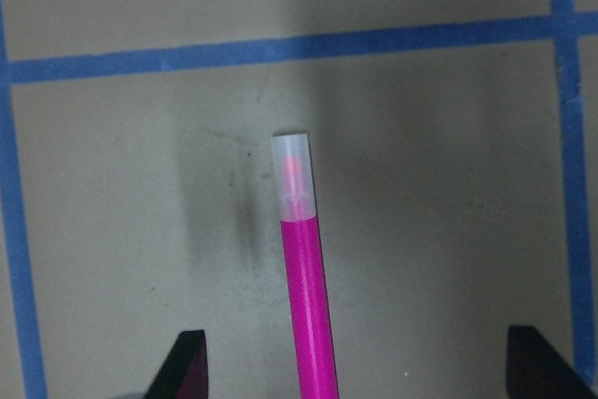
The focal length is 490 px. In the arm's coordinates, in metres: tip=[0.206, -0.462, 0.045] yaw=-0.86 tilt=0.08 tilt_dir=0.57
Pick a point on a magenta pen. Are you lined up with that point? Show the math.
Magenta pen: at (311, 325)
Going straight down, the gripper lands at: (343, 289)
Offset right in the picture ≈ -0.014 m
Offset up in the picture ≈ -0.012 m
Picture right, in the arm's axes = (cos(yaw), sin(yaw)) = (cos(-0.86), sin(-0.86)) = (0.652, -0.758)
Picture up, in the arm's axes = (-sin(yaw), cos(yaw)) = (0.758, 0.652)
Move = offset right · picture right + offset up · picture up = -0.014 · (0.652, -0.758) + (-0.012) · (0.758, 0.652) = (-0.018, 0.003) m
Goal = tip + move = (0.206, -0.462) + (-0.018, 0.003) = (0.188, -0.459) m
Distance to move = √((-0.018)² + 0.003²) = 0.018 m
Lined up (within 0.02 m)? 0.018 < 0.02, so yes
